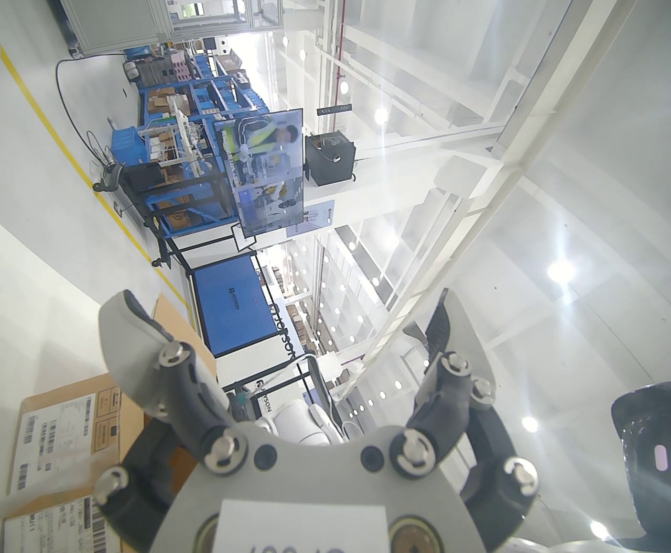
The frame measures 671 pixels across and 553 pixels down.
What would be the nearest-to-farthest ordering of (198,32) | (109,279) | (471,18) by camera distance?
(109,279) → (198,32) → (471,18)

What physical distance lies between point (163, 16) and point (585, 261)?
5.826 m

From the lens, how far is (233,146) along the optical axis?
226.3cm

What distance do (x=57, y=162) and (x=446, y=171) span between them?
4898 mm

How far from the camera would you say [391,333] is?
5.791 metres

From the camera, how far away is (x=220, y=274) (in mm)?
3834

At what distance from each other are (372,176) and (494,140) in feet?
7.655

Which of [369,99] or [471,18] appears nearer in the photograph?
[471,18]

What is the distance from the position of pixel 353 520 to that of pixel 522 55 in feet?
18.755

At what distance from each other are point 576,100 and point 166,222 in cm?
612.9

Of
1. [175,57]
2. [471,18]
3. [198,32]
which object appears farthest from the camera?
[175,57]

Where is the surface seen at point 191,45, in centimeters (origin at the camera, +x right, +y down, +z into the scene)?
(-234.0, -425.7, 422.0)

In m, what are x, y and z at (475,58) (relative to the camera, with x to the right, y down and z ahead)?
(2.334, -3.357, 3.519)

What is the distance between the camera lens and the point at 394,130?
4.388 meters

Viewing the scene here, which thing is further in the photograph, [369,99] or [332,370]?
[332,370]

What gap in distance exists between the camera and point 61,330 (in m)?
0.387

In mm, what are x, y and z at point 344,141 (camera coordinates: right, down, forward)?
(329, -1959, 3467)

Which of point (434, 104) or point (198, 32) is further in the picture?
point (434, 104)

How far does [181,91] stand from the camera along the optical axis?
4.137 meters

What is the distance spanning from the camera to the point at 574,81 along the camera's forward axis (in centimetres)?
332.7

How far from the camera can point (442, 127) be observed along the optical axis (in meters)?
4.036

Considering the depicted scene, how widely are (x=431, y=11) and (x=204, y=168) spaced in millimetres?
4118

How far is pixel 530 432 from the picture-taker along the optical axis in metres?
3.881
